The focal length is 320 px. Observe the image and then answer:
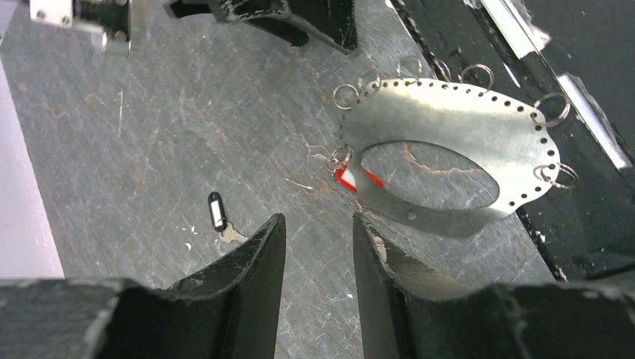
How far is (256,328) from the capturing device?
0.081 meters

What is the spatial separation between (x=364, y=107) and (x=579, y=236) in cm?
18.7

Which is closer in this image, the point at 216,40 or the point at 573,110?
the point at 573,110

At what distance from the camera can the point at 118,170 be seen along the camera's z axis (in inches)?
19.07

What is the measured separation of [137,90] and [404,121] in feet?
1.258

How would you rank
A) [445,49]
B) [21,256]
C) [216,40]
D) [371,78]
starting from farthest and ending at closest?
[21,256], [216,40], [371,78], [445,49]

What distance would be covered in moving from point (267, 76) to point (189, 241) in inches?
9.07

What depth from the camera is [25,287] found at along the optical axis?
3.4cm

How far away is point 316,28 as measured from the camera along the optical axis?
0.750ft

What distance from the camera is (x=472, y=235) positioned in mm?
253

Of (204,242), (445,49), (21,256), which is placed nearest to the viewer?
(445,49)

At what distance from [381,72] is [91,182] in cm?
50.3

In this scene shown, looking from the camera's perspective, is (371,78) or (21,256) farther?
(21,256)

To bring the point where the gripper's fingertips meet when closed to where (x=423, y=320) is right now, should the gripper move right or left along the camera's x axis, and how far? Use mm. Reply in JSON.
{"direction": "right", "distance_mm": 18}

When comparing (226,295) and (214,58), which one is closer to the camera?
(226,295)

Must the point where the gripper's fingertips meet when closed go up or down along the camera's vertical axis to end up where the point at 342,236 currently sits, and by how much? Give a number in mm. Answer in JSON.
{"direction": "down", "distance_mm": 35}

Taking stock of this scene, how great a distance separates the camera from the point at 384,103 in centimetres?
28.1

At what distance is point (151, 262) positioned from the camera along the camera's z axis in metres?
0.457

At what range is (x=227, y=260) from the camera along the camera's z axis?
9.4cm

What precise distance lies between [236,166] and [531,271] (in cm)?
29.6

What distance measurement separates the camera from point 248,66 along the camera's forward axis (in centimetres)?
35.2

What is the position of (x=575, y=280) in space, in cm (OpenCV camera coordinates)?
(17.4, 6.9, 22.1)

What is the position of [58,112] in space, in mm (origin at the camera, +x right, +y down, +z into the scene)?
(-471, -121, 570)

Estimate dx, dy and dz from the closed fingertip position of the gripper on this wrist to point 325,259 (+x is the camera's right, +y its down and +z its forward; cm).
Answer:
(0.5, 5.9, 16.9)

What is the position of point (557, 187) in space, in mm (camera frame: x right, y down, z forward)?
(163, 5, 222)

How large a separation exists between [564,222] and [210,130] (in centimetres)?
35.5

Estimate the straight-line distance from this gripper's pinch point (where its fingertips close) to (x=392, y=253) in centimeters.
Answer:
5.6
